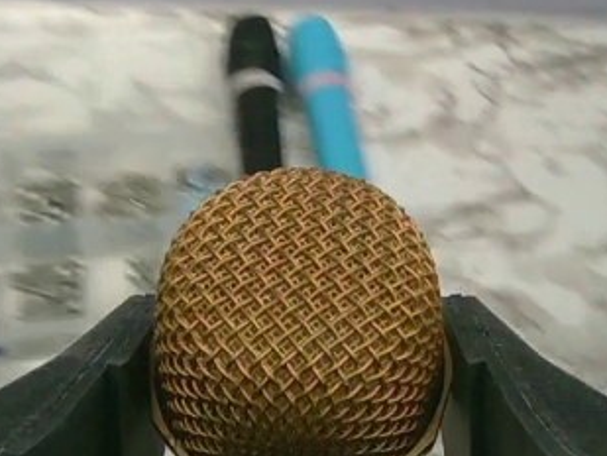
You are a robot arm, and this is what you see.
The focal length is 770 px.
Input: does the point at (576,278) sit closer to the lens than the point at (171,394) does
(Y/N)
Output: N.
Input: depth of the point at (364,305)
Output: 11.1cm.
Input: what depth is the point at (274,111) at
Output: 54.7cm.
Input: What's the distance to the point at (40,50) from the camera position?
Output: 59.1cm.
Input: Is it more than 30cm from the camera to the point at (242,136)? (Y/N)
Output: Y.
Input: Estimate the camera's range to the point at (521,291).
Output: 52.8cm.
